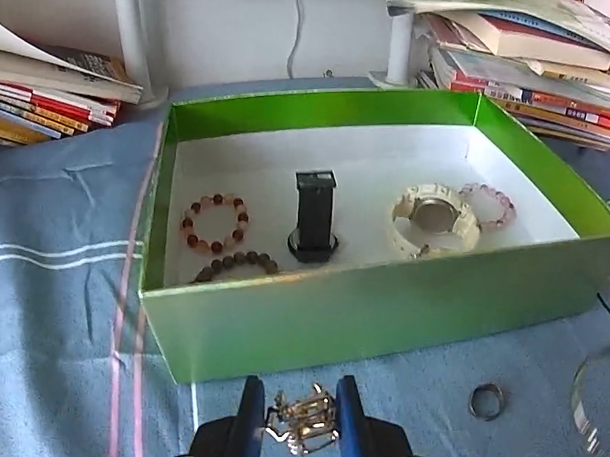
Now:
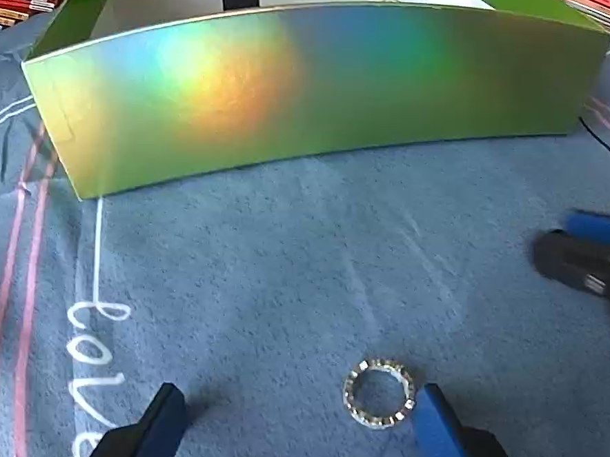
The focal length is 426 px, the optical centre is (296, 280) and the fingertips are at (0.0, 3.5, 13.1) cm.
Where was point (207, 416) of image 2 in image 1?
out of view
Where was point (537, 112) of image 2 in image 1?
[557, 300]
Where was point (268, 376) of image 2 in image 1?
out of view
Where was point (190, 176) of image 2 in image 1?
[271, 372]
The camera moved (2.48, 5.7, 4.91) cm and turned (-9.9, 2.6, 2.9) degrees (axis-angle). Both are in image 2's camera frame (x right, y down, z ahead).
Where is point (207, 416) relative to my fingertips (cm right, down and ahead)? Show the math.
Match in image 1: out of view, so can't triangulate
Estimated depth ≈ 12.4 cm
Right of the camera ≈ -2.7 cm
Down from the camera ≈ 4.2 cm
Offset = (right, down, depth) − fingertips = (-2.7, 4.2, 12.4) − (0.0, 3.5, 13.1) = (-2.7, 0.7, -0.7) cm
Between the fingers? maybe
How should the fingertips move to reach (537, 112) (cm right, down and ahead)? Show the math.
Match in image 1: (557, 300)
Lens distortion: too large to triangulate
Estimated depth ≈ 19.0 cm
Right of the camera ≈ 13.1 cm
Down from the camera ≈ -9.1 cm
Offset = (right, down, depth) − fingertips = (13.1, -9.1, 19.0) − (0.0, 3.5, 13.1) = (13.1, -12.6, 5.9) cm
Between the fingers? no
